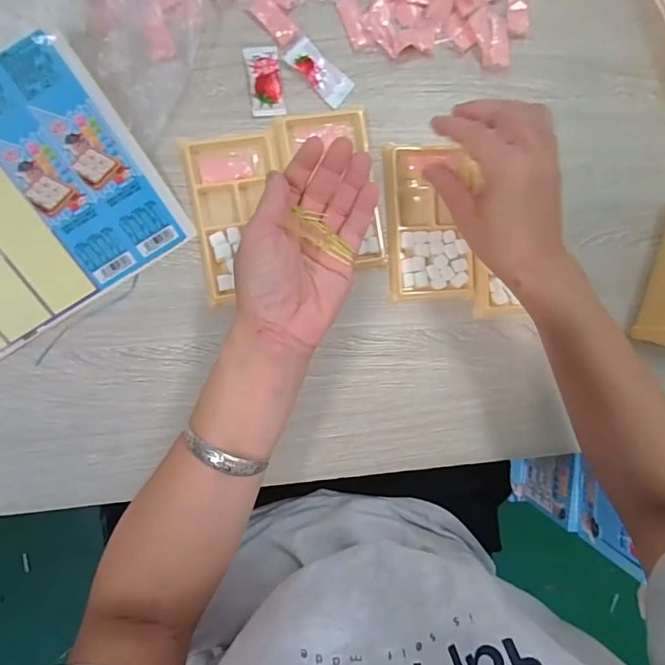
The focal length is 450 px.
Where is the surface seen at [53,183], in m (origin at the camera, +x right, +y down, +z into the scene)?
(-0.217, -0.116, 0.352)

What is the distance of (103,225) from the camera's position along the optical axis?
0.362 m

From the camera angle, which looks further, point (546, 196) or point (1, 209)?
point (1, 209)

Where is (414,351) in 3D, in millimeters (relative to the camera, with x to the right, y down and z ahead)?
(74, 18, 409)

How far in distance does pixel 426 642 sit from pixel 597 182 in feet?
1.348

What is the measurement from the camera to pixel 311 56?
38.1 cm

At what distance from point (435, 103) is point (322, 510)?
374 mm

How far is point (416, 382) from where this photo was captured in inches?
16.16

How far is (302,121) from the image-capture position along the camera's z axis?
0.381 metres

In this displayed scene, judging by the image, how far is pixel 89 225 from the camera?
0.360 meters

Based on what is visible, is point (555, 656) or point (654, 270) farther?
point (654, 270)

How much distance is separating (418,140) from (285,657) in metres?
0.394

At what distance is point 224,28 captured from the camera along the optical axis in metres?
0.374

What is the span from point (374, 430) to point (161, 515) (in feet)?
0.627

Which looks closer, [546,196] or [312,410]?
[546,196]

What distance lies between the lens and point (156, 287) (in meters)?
0.377

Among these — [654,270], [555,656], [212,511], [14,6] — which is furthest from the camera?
[654,270]

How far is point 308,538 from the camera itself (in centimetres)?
37.0

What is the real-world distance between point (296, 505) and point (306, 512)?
0.024 meters

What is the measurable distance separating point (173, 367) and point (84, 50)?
0.254 m

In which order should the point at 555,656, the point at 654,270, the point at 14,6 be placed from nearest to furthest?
the point at 555,656
the point at 14,6
the point at 654,270

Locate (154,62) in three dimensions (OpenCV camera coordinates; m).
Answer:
(-0.141, -0.214, 0.358)

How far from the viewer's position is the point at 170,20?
357mm
